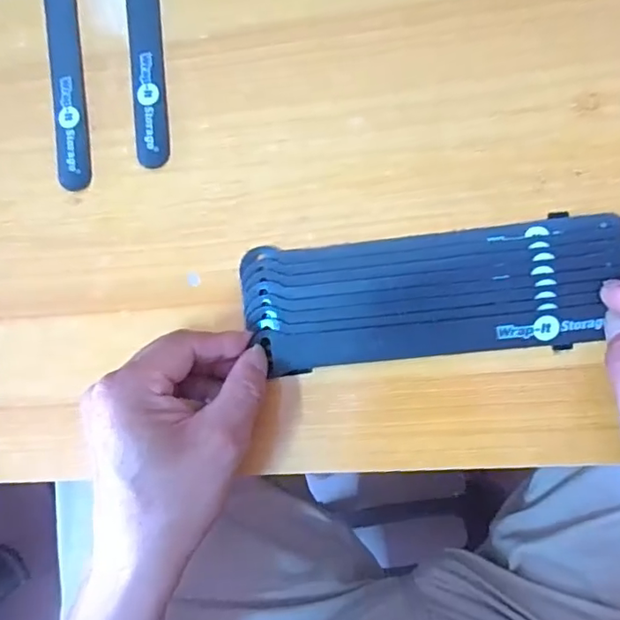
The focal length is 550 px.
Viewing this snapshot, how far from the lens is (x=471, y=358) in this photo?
29.6 cm

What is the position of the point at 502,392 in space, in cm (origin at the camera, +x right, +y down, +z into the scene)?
(10.1, 4.4, 28.9)

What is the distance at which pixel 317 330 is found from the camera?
1.001 ft

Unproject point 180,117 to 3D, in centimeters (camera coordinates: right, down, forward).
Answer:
(-7.6, -11.0, 33.3)

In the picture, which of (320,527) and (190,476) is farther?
(320,527)

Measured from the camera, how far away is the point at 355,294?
0.307 metres

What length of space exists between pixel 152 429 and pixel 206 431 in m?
0.025

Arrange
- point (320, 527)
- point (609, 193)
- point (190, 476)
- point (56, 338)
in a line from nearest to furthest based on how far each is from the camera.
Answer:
1. point (190, 476)
2. point (609, 193)
3. point (56, 338)
4. point (320, 527)

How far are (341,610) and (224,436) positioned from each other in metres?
0.214

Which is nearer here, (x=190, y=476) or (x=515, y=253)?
(x=190, y=476)

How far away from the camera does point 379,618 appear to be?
37.1 cm

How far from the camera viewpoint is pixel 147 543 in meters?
0.238

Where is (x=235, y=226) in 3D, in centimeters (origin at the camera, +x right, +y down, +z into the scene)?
(-4.2, -4.6, 31.9)

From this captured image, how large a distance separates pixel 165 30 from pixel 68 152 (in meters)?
0.091

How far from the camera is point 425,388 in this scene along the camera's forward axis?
0.964 feet

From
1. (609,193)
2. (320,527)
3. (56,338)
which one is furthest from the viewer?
(320,527)

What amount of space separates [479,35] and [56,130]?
0.804 feet

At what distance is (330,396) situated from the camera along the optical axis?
302 millimetres

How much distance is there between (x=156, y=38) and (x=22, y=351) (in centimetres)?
20.2

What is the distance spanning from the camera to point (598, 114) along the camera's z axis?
300mm

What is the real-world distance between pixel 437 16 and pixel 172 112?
6.12 inches

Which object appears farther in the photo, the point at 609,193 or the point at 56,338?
the point at 56,338

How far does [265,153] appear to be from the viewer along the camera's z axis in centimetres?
32.1
